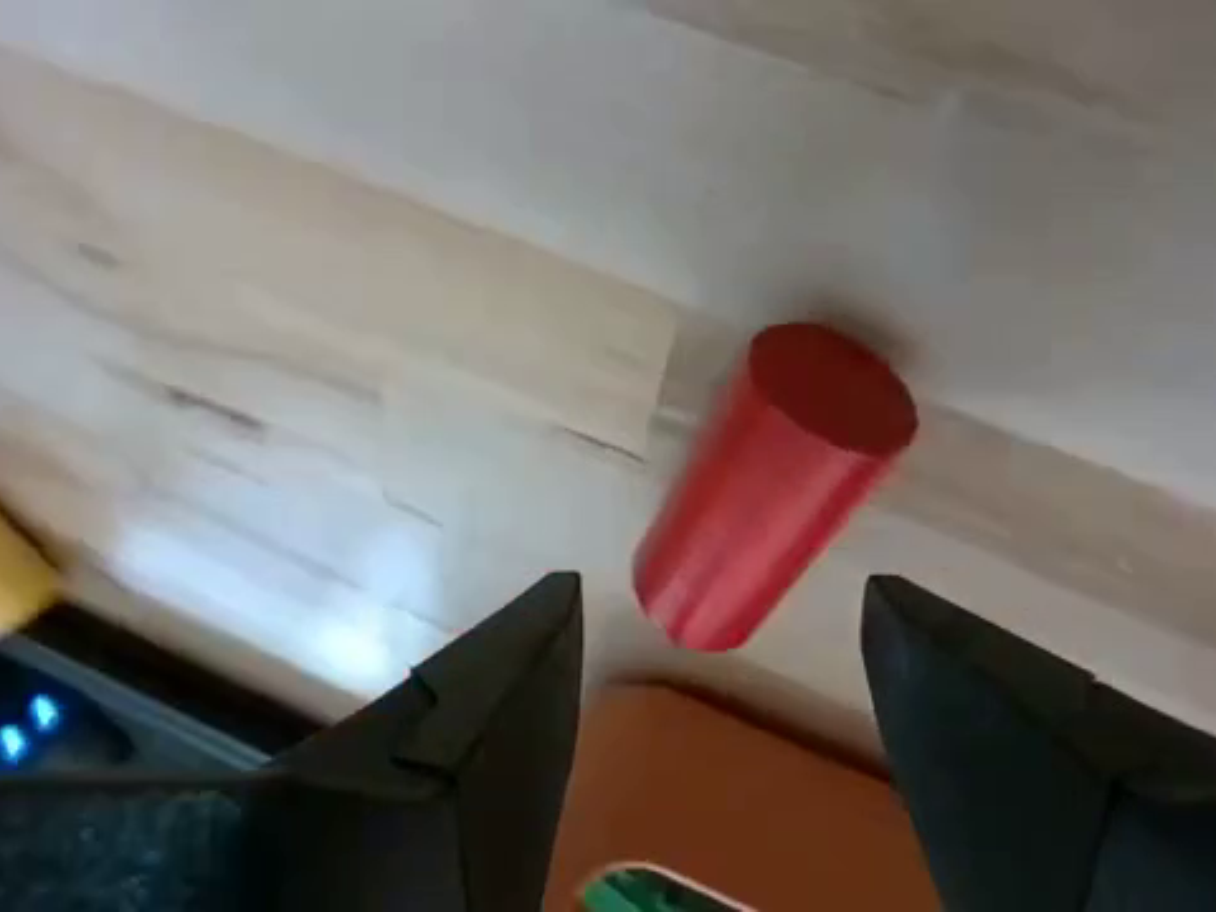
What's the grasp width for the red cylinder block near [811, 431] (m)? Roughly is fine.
0.03 m
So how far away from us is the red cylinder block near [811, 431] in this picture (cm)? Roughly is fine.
12 cm
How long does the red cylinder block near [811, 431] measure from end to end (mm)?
60 mm
